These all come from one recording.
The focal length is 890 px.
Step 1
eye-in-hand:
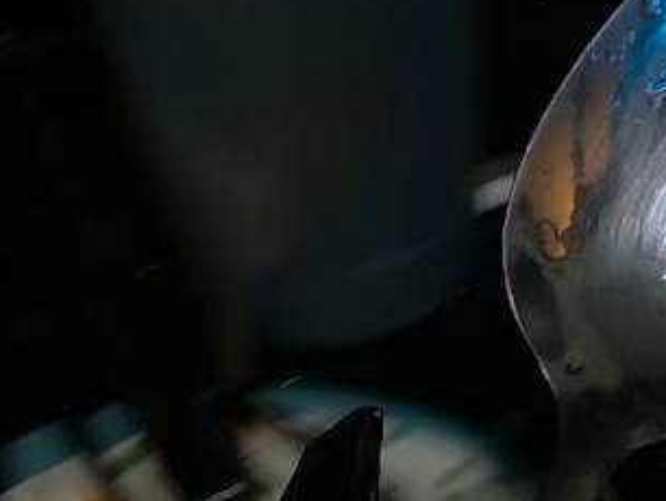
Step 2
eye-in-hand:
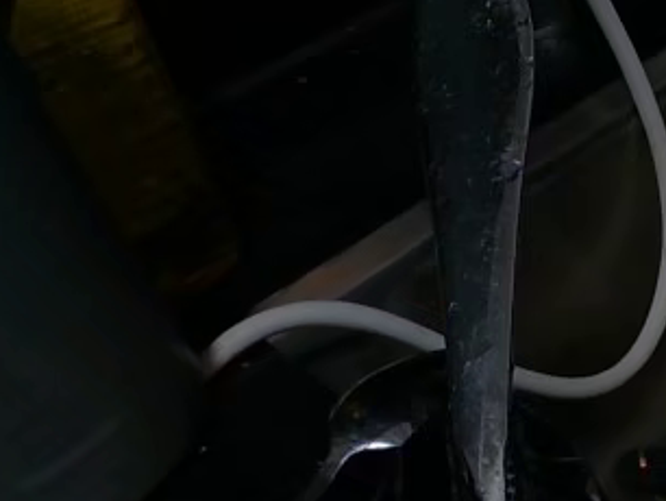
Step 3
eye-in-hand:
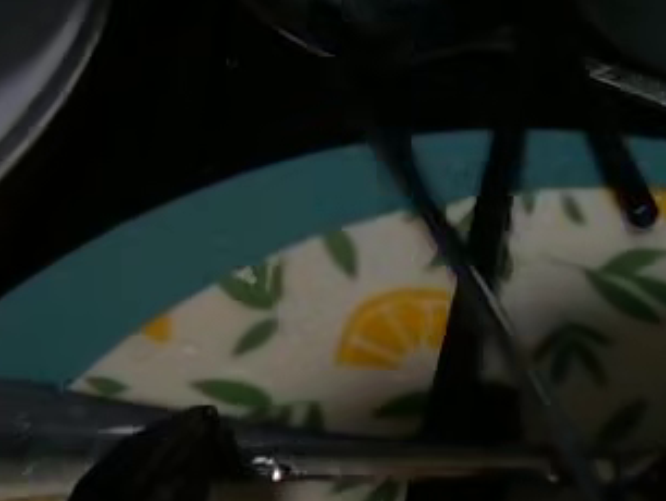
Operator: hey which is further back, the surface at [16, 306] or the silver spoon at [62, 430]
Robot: The surface at [16, 306].
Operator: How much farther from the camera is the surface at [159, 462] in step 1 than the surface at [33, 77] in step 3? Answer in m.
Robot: 0.052 m.
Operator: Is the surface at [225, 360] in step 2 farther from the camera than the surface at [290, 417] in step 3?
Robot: Yes.
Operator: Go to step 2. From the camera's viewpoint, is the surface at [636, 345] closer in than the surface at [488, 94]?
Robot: No.
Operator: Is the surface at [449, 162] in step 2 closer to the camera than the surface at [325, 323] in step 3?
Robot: Yes.
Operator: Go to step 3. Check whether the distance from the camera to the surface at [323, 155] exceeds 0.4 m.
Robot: No.
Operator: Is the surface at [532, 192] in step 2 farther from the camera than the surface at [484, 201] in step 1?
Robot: Yes.
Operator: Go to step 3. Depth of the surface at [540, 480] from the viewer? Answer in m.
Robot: About 0.108 m.
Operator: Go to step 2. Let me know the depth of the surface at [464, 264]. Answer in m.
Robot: About 0.097 m.
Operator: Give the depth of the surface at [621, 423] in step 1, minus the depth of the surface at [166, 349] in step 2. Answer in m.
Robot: -0.198 m.
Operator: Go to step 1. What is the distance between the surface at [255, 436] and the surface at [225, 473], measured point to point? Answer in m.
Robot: About 0.013 m.
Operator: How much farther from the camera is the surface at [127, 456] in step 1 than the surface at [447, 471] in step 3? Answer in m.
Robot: 0.118 m.
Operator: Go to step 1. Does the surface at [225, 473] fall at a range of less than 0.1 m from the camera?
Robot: No.
